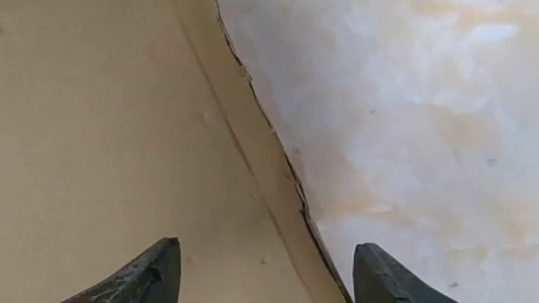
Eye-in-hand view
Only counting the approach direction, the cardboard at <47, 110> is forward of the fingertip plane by 5.3 cm.
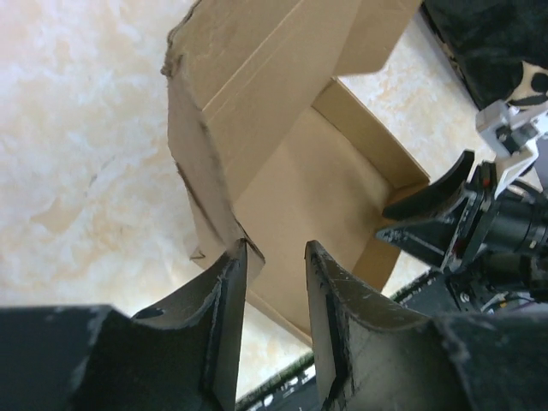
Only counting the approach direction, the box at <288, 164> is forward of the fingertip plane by 22.8 cm.
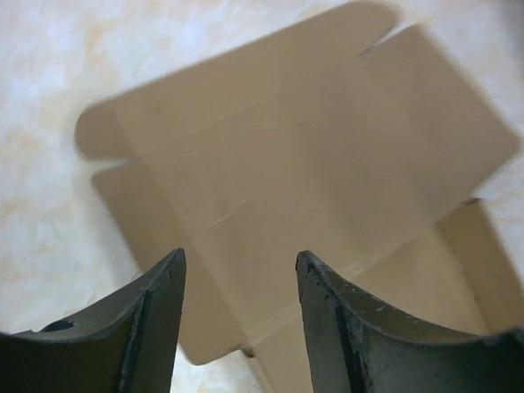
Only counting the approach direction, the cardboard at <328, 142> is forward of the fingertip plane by 15.9 cm.
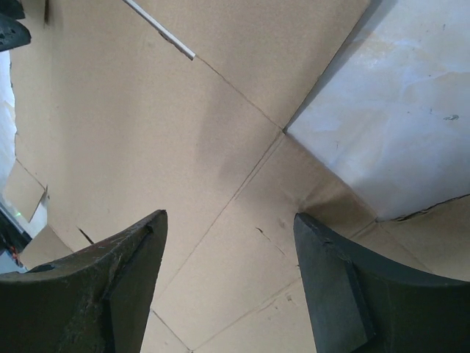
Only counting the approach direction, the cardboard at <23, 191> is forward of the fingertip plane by 15.6 cm.
